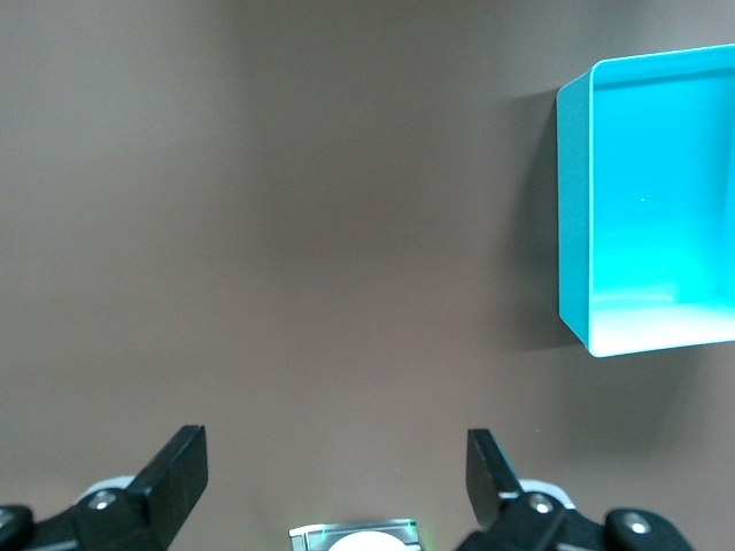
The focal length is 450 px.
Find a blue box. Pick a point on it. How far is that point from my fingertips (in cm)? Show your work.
Where the fingertips would meet: at (340, 439), depth ≈ 16.4 cm
Blue box: at (647, 121), depth ≈ 54.9 cm
Forward = object depth - fingertip depth = 54.9 - 16.4 = 38.5 cm
Right of the fingertips ≈ 35.6 cm
Down from the fingertips ≈ -25.5 cm
Distance = √(forward² + right² + down²) = √(38.5² + 35.6² + (-25.5)²) = 58.3 cm
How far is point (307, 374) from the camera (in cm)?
62.0
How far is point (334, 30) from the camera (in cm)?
51.2
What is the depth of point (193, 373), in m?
0.614
